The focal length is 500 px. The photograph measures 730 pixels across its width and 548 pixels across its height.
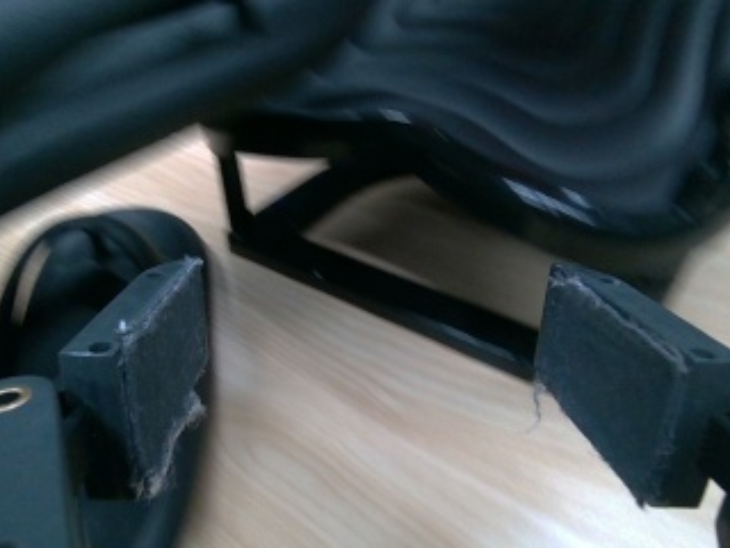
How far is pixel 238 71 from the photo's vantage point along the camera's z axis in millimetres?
171

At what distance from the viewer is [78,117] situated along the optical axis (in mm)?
154

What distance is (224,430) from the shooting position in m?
0.238

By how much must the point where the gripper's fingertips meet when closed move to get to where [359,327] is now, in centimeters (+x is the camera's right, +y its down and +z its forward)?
(-0.5, 2.5, 17.9)

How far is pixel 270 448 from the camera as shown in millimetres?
231

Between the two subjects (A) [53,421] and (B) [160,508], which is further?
(B) [160,508]

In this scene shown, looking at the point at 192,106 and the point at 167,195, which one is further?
the point at 167,195

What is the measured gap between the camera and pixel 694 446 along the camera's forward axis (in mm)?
73

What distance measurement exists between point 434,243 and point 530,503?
189 millimetres

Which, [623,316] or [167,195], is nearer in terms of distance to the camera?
[623,316]

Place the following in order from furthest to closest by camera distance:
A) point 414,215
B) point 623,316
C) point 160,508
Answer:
point 414,215 → point 160,508 → point 623,316

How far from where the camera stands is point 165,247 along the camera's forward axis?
0.319m

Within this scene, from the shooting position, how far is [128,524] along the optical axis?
0.194m

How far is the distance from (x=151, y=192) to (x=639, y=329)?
42.1 cm

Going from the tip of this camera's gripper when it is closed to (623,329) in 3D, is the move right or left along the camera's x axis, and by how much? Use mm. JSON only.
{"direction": "right", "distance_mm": 40}

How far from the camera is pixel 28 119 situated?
0.150 meters

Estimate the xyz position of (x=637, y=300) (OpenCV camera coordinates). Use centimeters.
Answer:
(4.6, 0.4, 8.7)

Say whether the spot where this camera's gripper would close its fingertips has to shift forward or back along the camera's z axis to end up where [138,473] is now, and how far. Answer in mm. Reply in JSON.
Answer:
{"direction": "back", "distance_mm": 43}

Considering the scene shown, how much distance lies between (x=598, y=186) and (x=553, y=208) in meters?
0.028

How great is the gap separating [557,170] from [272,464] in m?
0.178

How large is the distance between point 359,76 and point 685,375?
0.712 feet

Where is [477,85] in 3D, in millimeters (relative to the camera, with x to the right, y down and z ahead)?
(54, -92, 245)

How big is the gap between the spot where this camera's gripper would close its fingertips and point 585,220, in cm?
10.9

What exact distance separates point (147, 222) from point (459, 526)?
0.898 feet

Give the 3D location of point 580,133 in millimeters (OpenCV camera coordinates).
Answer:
(94, -61, 223)

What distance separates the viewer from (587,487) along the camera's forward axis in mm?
217

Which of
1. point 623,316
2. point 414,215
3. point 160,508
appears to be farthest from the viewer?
point 414,215
